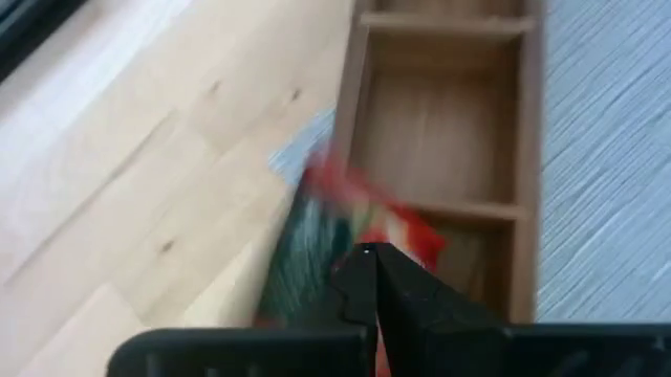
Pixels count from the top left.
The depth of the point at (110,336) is 0.172 metres.
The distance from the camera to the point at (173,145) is 0.193 metres.
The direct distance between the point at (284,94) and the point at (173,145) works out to 0.070 metres.
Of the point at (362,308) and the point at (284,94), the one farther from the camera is the point at (284,94).
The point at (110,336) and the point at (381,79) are 0.192 metres apart.
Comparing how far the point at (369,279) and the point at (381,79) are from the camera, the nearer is the point at (369,279).
